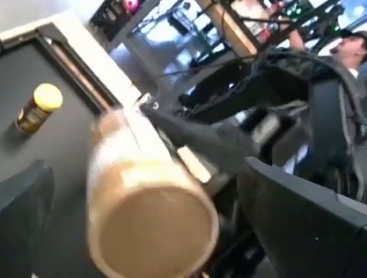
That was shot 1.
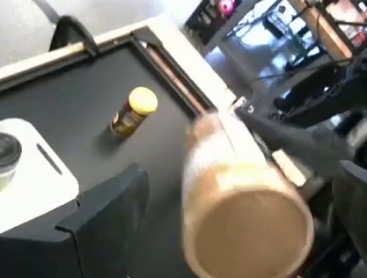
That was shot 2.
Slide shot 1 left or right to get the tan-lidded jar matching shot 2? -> Right.
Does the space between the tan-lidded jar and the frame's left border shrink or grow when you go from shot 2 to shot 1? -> Shrink.
